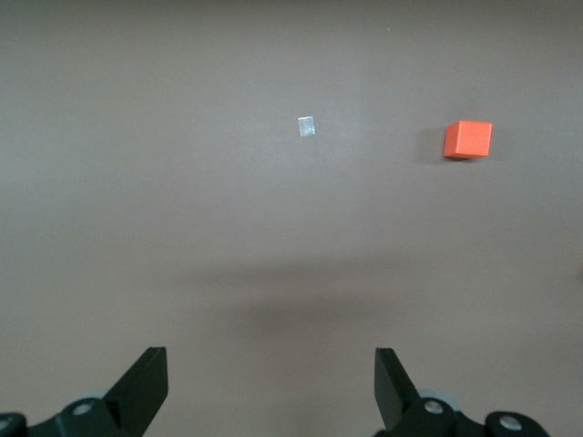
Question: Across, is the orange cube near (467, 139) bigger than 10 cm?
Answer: Nope.

